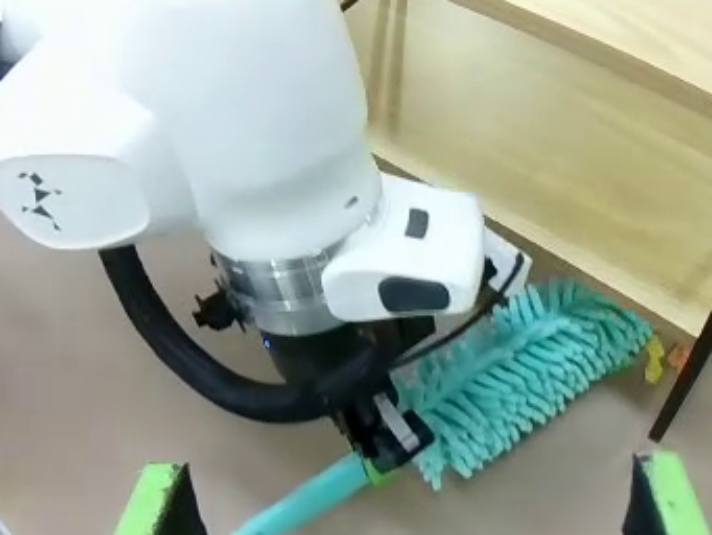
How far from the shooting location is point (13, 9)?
359 mm

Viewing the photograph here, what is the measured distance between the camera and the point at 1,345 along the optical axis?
695 millimetres

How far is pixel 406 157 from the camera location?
0.539m

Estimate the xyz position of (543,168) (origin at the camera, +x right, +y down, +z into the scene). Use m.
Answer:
(0.132, -0.070, 0.516)

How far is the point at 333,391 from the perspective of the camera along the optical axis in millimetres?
367

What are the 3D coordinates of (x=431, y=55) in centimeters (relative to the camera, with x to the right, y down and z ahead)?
(6.1, -17.4, 59.8)

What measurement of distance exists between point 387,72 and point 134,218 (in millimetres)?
341

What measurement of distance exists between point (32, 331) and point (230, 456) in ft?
0.846

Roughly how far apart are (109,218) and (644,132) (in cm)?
39.1

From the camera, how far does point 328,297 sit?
338mm

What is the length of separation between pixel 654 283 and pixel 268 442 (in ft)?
1.085

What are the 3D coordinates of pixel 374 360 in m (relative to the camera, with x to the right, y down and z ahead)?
(0.009, 0.045, 0.366)

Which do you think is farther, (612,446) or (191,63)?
(612,446)

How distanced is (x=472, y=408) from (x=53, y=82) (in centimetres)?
35.3

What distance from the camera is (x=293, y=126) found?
0.291 metres

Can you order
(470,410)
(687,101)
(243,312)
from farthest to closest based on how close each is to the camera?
(470,410) → (243,312) → (687,101)

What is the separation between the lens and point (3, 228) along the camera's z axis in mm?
783

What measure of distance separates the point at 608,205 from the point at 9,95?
377 mm

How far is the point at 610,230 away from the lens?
18.87 inches

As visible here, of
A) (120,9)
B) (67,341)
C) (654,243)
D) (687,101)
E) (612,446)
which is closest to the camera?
(120,9)

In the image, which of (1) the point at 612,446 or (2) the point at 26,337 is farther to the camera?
(2) the point at 26,337

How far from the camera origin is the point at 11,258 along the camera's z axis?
75.5cm

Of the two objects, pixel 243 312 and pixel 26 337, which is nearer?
pixel 243 312
